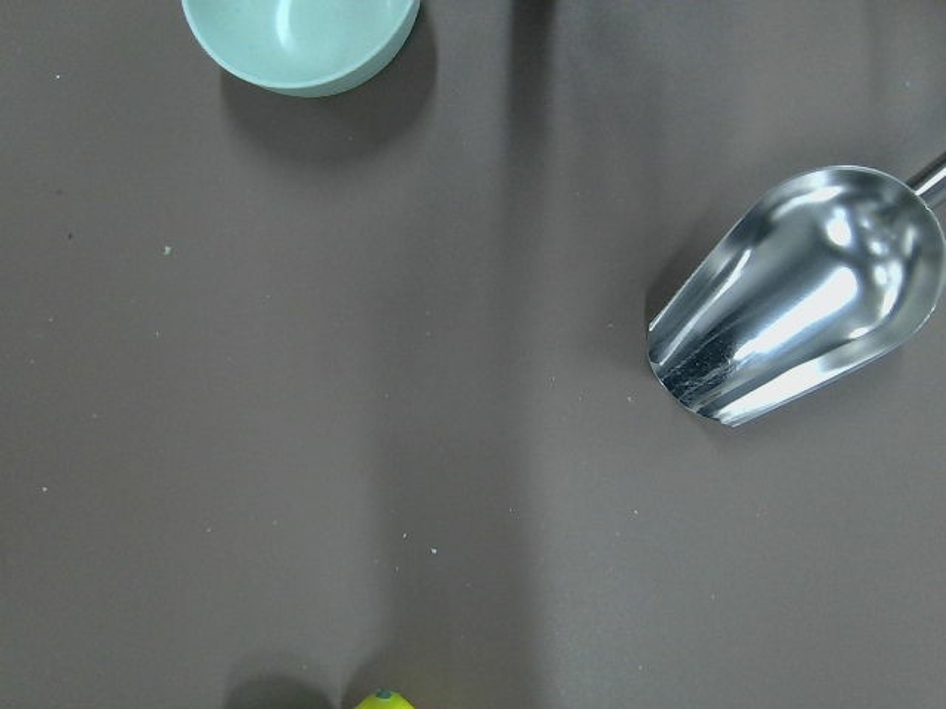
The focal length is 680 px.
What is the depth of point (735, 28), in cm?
37.9
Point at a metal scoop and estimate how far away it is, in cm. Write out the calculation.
Position in the image: (825, 276)
Opposite edges: (766, 196), (853, 370)
Size in pixels = √((853 − 766)² + (370 − 196)²) = 195 px
True size ≈ 9.9 cm
Distance = focal length × true size / size in pixels = 680 × 9.9 / 195 = 34.5 cm
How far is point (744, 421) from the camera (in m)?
0.366
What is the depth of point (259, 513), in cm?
41.5
